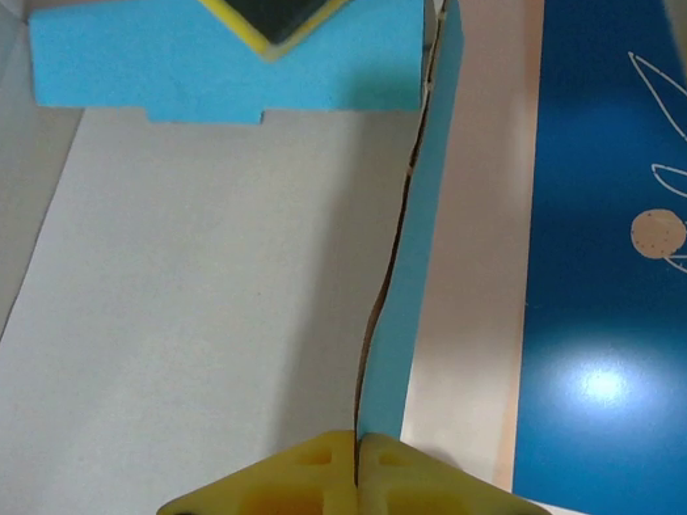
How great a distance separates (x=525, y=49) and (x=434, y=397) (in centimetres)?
29.7

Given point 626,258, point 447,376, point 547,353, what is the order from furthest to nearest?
point 447,376
point 547,353
point 626,258

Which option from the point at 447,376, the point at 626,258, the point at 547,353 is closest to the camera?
the point at 626,258

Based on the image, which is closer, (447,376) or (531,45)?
(531,45)

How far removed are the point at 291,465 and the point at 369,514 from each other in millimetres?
17

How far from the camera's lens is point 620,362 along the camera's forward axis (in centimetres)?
38.9

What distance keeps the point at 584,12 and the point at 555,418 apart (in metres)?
0.314

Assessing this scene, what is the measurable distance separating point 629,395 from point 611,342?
42 mm

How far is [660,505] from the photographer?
38.5 cm

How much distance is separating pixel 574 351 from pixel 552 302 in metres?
0.043

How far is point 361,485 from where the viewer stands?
71 mm

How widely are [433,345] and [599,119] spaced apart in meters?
0.222

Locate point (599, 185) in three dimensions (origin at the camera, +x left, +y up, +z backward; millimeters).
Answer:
(-193, 54, -385)

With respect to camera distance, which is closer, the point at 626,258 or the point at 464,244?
the point at 626,258

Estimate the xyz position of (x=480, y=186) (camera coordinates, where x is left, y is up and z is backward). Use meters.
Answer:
(-0.112, 0.058, -0.422)

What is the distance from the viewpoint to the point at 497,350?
42.8 centimetres

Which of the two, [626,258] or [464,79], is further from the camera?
[464,79]

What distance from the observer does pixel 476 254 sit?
1.405 feet

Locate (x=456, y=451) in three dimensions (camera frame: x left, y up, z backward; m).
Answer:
(-0.101, -0.173, -0.451)

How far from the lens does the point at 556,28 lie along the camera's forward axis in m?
0.389

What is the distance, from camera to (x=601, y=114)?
381mm

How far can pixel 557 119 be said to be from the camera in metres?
0.394

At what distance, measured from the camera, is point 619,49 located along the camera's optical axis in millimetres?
372
